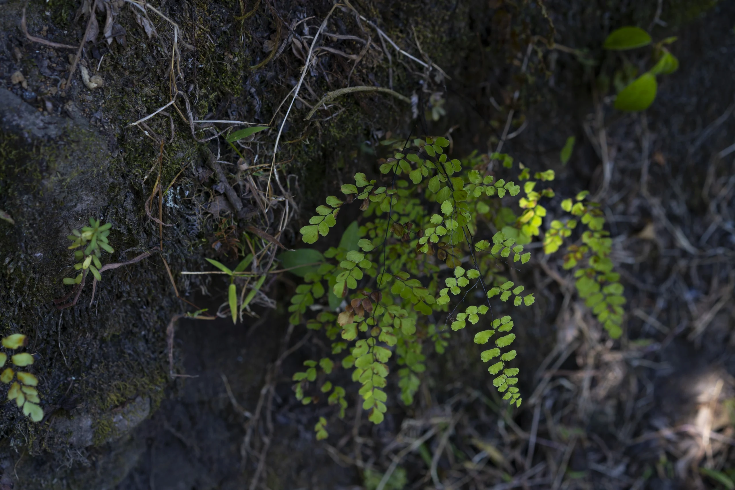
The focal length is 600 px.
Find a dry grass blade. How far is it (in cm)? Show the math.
Pixel: (293, 99)
Edges: (267, 208), (334, 4)
Apparent span = √((334 - 267)² + (208 - 4)²) = 215 px
Actual span ≈ 14.2 cm
Depth = focal length × actual span / apparent span = 600 × 14.2 / 215 = 39.6 cm
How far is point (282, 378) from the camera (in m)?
0.524
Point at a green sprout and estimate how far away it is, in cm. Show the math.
Pixel: (90, 250)
Edges: (78, 284), (98, 220)
Apparent span = √((98 - 78)² + (284 - 220)²) = 67 px
Actual span ≈ 3.8 cm
Depth = focal length × actual span / apparent span = 600 × 3.8 / 67 = 34.0 cm
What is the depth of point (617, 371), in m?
0.659
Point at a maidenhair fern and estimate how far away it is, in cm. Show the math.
Pixel: (431, 269)
Edges: (293, 322), (596, 205)
Apparent span = √((596 - 293)² + (322 - 205)²) = 325 px
Actual span ≈ 22.8 cm
Depth = focal length × actual span / apparent span = 600 × 22.8 / 325 = 42.1 cm
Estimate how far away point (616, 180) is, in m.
0.624
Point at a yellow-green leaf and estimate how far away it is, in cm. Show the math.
Pixel: (637, 94)
Edges: (618, 109), (655, 79)
Apparent span = √((655 - 618)² + (109 - 79)²) = 48 px
Actual span ≈ 4.2 cm
Depth = focal length × actual span / apparent span = 600 × 4.2 / 48 = 52.5 cm
